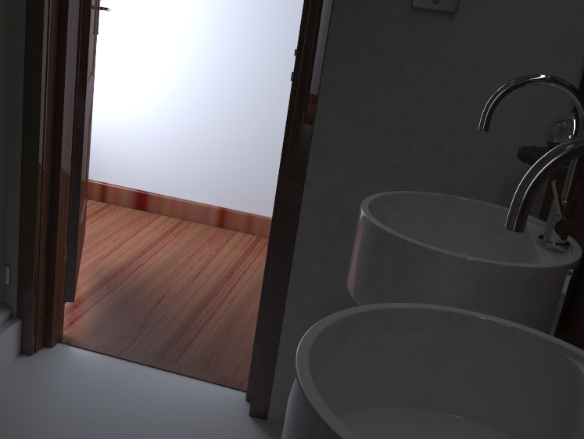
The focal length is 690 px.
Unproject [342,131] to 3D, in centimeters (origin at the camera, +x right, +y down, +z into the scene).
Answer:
(13, -23, 183)

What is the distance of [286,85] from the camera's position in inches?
135

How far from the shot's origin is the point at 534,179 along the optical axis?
0.68m

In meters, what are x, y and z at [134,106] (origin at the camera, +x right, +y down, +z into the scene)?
(-0.84, -0.60, 3.63)

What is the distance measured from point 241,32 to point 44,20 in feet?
5.22

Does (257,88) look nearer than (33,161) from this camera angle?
No

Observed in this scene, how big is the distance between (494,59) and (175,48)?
214 cm

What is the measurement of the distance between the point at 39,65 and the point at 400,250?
128cm

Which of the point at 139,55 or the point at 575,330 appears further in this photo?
the point at 139,55

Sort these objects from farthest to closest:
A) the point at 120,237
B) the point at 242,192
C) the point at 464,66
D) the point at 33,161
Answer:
the point at 242,192 > the point at 120,237 > the point at 33,161 > the point at 464,66

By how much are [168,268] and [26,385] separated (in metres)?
1.06

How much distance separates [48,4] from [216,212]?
186cm

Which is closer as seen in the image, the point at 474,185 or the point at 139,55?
the point at 474,185

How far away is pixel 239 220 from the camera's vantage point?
3653 millimetres

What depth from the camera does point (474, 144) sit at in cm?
177

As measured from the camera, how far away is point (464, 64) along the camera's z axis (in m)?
1.72

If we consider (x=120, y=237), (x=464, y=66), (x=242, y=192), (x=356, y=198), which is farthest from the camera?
(x=242, y=192)

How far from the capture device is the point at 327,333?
0.86 meters

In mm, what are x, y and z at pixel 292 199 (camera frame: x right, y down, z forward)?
(2, -54, 1912)

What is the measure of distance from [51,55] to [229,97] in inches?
61.8

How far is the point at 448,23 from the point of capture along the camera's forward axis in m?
1.71

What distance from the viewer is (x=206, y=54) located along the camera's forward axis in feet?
11.4

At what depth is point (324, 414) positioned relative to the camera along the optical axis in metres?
0.67
